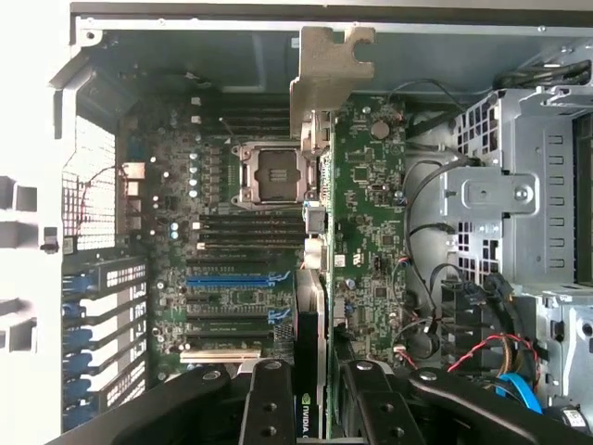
<question>To help someone find the CPU socket, should I tell them to look left of the silver bracket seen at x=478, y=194 in the image?</question>
<answer>yes</answer>
<question>Assuming the lens faces south, is the CPU socket east or west of the silver bracket?</question>
<answer>east</answer>
